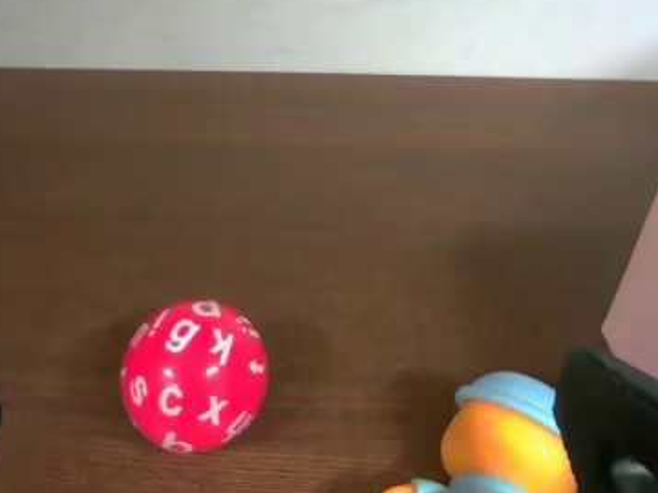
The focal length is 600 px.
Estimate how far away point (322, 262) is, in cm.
37.2
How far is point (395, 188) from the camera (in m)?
0.439
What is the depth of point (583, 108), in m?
0.547
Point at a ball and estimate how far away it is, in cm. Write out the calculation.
Position in the image: (196, 358)
Opposite edges: (194, 302), (194, 451)
Size in pixels = 451 - 302 = 149 px
Real size ≈ 6.0 cm
Distance = focal length * real size / size in pixels = 600 * 6.0 / 149 = 24.2 cm
